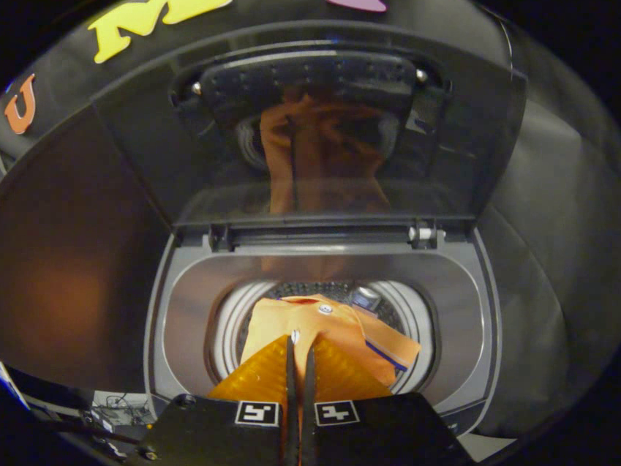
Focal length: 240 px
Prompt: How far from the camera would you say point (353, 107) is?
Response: 144 millimeters

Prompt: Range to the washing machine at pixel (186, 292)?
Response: 227 millimeters

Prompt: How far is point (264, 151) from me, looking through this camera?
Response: 177 millimeters

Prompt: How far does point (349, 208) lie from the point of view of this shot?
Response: 214 millimeters

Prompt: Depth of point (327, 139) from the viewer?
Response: 167 millimeters

